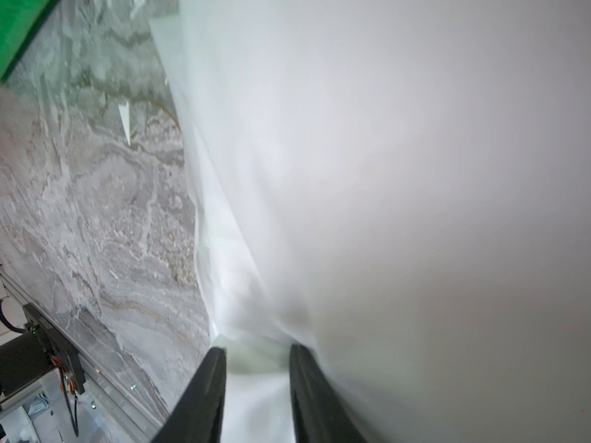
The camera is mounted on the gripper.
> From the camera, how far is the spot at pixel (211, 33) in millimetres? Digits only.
73
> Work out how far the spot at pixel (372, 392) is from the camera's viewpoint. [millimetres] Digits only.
86
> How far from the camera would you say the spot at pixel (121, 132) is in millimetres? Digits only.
120
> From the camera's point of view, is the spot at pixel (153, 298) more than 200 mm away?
no
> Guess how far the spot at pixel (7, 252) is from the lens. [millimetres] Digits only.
366
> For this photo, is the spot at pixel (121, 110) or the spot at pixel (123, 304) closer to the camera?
spot at pixel (121, 110)
